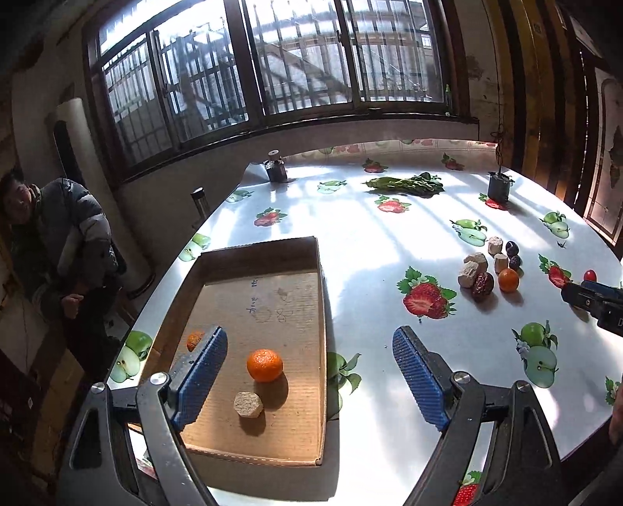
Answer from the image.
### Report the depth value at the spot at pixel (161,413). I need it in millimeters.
It's roughly 51 mm from the lens.

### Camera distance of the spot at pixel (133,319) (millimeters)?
Its depth is about 1111 mm.

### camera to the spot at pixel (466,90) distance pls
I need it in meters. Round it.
The spot at pixel (466,90) sits about 0.92 m away.

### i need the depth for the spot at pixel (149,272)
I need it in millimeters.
The camera is 1751 mm from the spot at pixel (149,272).

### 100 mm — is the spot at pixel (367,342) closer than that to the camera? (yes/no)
No

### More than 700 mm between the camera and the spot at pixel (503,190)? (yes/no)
No

